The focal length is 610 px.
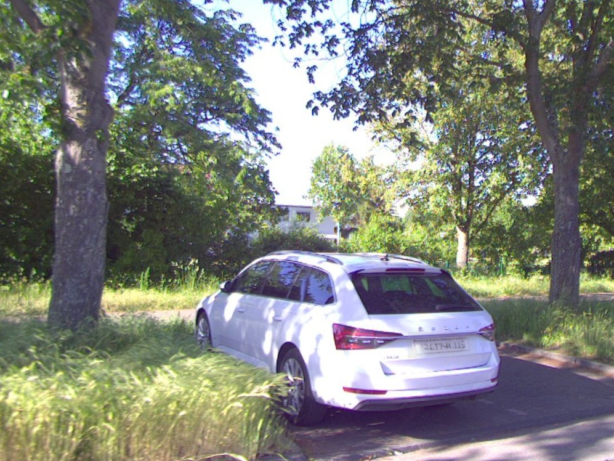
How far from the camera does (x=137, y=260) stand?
15.8 meters

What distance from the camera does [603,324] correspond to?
372 inches

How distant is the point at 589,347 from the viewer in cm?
845

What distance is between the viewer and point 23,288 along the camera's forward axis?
559 inches

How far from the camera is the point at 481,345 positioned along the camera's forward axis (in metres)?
5.20

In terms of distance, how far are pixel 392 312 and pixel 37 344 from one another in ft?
10.9

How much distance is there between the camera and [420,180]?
75.7ft

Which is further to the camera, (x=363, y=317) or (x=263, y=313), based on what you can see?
(x=263, y=313)

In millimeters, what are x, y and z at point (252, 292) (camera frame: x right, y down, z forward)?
(-585, 641, 6544)

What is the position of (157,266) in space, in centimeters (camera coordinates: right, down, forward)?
(-389, 92, 1604)

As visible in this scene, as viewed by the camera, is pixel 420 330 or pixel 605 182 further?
pixel 605 182

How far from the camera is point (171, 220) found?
1642cm

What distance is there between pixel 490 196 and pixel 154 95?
14.4 meters

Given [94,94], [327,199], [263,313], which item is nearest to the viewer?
[263,313]

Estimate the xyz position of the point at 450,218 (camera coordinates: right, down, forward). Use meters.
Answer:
(5.31, -0.43, 22.21)

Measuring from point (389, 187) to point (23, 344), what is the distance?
16281mm

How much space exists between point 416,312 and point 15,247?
12.5m

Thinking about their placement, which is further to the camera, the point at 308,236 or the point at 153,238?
the point at 308,236

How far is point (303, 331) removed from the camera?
528cm

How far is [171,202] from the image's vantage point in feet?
52.7

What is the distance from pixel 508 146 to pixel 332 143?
52.6 metres

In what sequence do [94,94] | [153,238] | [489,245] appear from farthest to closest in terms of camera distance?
[489,245], [153,238], [94,94]

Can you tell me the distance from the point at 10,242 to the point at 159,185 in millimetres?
3731
